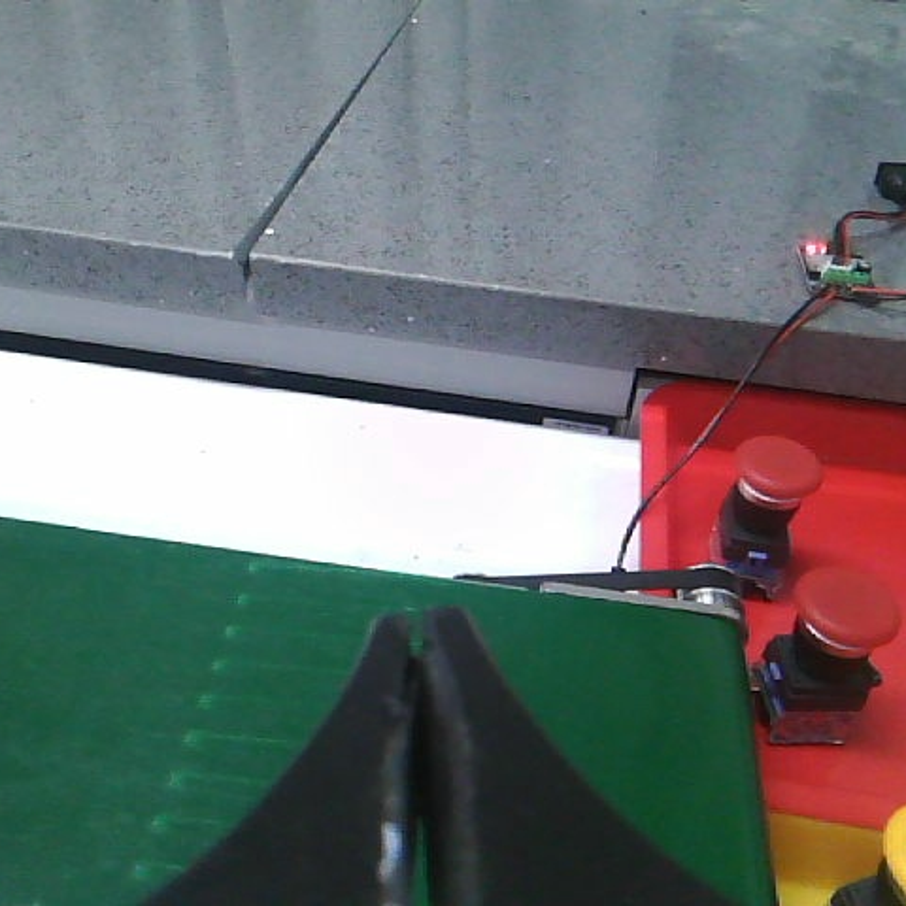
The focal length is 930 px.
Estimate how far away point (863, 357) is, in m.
0.470
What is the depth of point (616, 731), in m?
0.319
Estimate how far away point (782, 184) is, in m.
0.594
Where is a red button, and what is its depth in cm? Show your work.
Position in the image: (776, 467)
Opposite edges: (738, 468), (822, 468)
Size in pixels = 822 - 738 = 84 px
True size: about 3.5 cm
Depth = focal length * true size / size in pixels = 930 * 3.5 / 84 = 38.8 cm
